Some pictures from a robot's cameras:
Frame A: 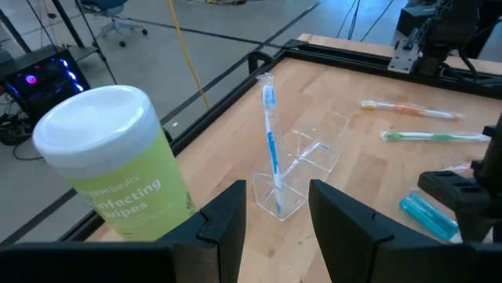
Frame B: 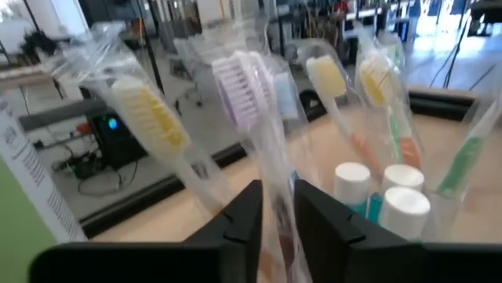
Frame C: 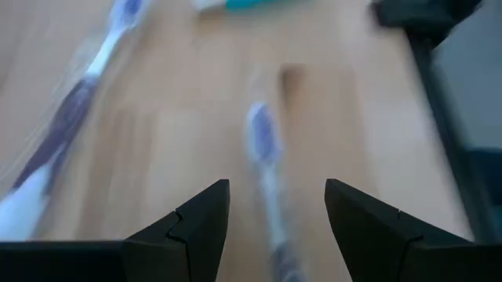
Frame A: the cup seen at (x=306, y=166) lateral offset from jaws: Right: 8 centimetres
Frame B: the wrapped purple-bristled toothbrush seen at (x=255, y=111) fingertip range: 3 centimetres
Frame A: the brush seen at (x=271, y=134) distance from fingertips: 25 centimetres
